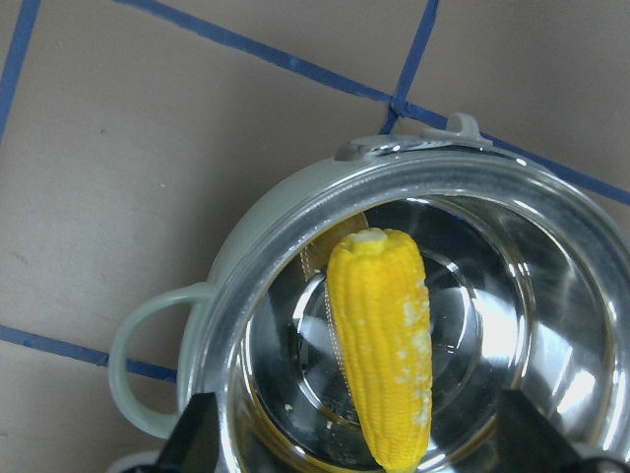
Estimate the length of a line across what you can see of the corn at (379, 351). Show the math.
Actual size ≈ 5.0 cm
Endpoints: (342, 357), (430, 344)
Size in the image = √((430 - 342)² + (357 - 344)²) = 89 px
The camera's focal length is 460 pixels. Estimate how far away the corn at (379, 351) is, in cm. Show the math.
Depth = focal length × actual size / size in the image = 460 × 5.0 / 89 = 25.8 cm
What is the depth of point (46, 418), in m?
0.325
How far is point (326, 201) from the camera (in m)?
0.197
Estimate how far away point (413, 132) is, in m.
0.331
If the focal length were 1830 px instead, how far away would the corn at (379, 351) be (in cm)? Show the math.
Depth = focal length × actual size / size in the image = 1830 × 5.0 / 89 = 102.8 cm
